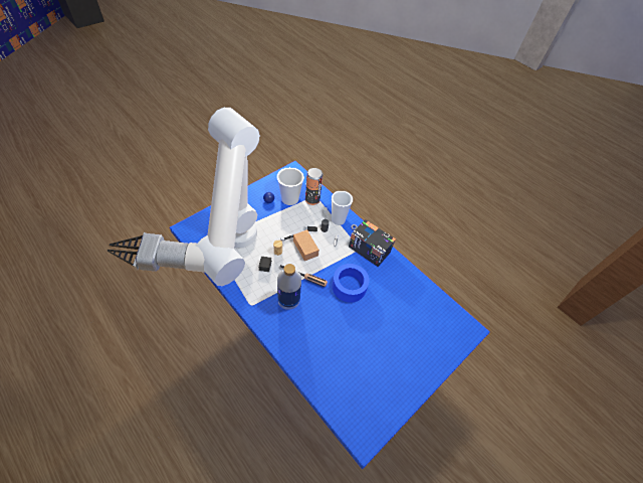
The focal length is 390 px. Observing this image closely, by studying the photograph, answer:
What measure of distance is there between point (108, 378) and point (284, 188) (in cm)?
110.9

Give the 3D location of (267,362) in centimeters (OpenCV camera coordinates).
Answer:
(-23.4, 52.8, 170.7)

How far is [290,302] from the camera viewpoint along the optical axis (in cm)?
109.8

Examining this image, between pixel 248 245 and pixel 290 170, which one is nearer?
pixel 248 245

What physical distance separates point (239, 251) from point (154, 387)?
804 millimetres

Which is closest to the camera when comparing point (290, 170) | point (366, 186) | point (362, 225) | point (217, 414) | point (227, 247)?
point (227, 247)

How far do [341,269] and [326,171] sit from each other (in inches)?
53.68

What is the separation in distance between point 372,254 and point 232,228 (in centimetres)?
47.3

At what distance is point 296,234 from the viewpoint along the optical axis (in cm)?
124.8

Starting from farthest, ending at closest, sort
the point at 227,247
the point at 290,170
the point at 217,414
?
the point at 217,414 → the point at 290,170 → the point at 227,247

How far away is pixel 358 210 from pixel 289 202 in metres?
0.966

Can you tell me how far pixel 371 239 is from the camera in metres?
1.208

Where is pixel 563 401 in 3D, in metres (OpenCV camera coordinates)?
(1.054, 0.699, 1.708)

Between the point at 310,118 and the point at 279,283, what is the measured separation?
1.951 m

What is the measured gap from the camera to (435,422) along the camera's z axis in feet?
5.306

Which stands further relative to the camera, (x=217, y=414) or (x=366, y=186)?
(x=366, y=186)

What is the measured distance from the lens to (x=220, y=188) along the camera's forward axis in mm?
923

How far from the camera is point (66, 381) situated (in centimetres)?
159.6

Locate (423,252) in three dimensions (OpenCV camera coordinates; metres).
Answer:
(0.554, 0.057, 2.127)

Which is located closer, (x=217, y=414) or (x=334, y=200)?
(x=334, y=200)

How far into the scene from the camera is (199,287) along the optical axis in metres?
1.895

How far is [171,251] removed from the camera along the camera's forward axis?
900mm

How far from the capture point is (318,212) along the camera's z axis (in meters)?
1.357
